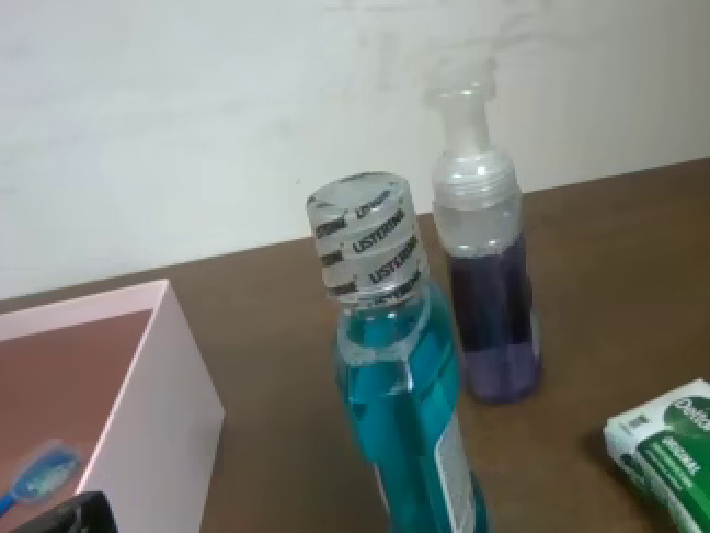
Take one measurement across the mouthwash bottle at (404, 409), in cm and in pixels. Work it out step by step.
Physical size ~ 3.4 cm
Endpoints: (352, 420), (457, 400)
Size in the image = sqrt((457 - 352)**2 + (420 - 400)**2) = 107 px
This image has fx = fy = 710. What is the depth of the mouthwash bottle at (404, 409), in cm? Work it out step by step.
Depth = focal length * physical size / size in the image = 710 * 3.4 / 107 = 22.6 cm
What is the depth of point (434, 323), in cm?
22.3
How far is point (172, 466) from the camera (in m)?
0.325
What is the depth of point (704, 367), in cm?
38.7
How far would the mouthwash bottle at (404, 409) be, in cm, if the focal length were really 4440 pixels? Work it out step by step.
Depth = focal length * physical size / size in the image = 4440 * 3.4 / 107 = 141.1 cm
